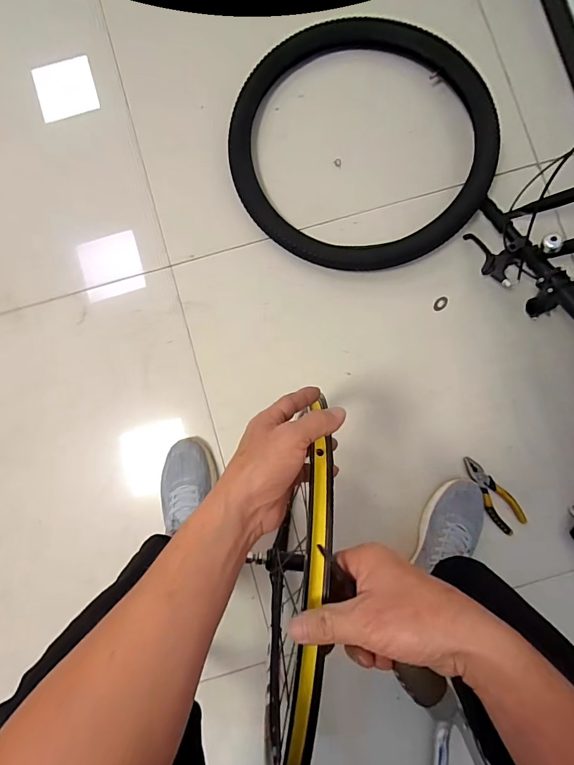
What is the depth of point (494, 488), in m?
0.76
